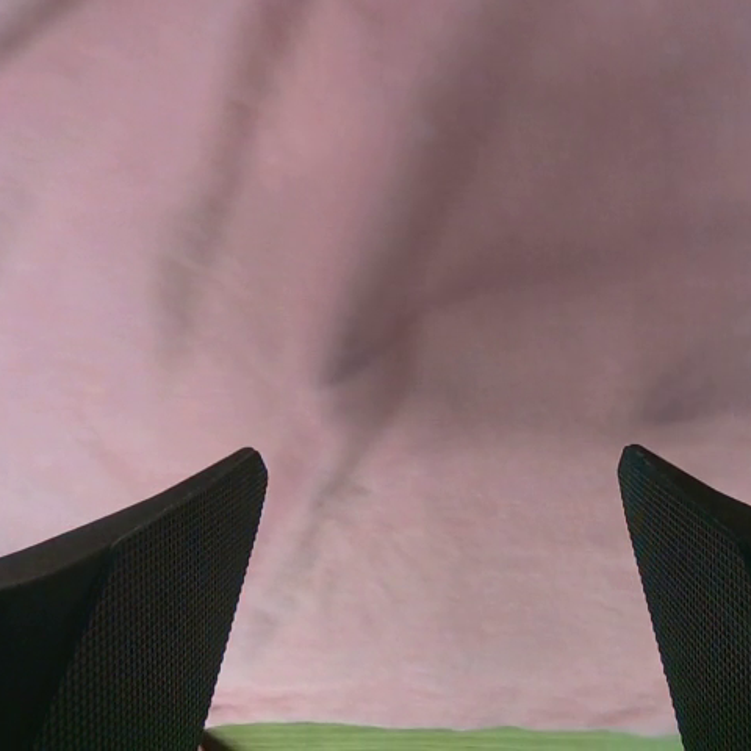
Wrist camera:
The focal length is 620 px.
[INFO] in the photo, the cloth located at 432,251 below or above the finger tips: above
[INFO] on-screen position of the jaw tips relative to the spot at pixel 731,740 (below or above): above
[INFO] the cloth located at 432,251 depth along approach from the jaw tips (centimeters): 3.6
